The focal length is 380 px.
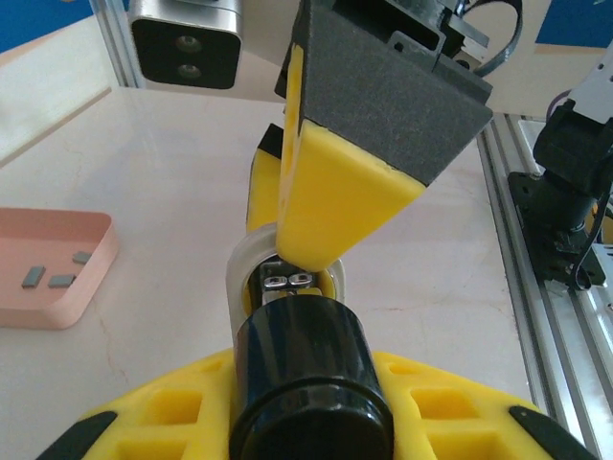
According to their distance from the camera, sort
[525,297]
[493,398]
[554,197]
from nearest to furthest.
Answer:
1. [493,398]
2. [525,297]
3. [554,197]

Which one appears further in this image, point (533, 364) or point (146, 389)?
point (533, 364)

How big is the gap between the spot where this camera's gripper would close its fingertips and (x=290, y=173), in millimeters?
49

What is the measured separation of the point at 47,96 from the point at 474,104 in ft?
2.442

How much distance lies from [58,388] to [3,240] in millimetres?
229

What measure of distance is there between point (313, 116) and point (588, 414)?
0.363 metres

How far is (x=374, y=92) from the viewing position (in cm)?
9.4

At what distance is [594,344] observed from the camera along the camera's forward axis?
35.3cm

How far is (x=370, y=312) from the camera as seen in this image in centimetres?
37.5

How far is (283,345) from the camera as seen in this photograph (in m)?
0.064

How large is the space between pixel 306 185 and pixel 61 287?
0.398 metres

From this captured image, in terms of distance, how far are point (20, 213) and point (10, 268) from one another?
63 millimetres

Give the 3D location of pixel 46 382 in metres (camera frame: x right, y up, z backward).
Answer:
(-0.223, -0.131, -0.319)

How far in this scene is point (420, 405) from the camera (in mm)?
70

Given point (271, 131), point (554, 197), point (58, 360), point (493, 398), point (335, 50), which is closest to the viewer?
point (493, 398)

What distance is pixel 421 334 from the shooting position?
0.358 metres

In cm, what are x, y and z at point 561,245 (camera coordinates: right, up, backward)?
(29.2, -1.9, -42.7)

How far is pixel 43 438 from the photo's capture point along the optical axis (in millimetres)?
288

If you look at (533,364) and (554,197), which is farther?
(554,197)

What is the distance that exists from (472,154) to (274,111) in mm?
351

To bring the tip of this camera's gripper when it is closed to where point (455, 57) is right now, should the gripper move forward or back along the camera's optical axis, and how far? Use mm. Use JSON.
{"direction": "forward", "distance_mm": 36}

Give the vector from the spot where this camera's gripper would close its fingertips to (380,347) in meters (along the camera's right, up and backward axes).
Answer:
(0.067, -0.074, -0.255)

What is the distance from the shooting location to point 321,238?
101mm

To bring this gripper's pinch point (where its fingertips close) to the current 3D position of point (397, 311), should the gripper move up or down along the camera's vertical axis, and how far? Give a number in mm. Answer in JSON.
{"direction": "down", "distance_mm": 48}

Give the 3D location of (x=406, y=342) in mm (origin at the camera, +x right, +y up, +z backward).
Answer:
(93, -106, -352)

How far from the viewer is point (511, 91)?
67.4 centimetres

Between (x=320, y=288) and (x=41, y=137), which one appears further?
(x=41, y=137)
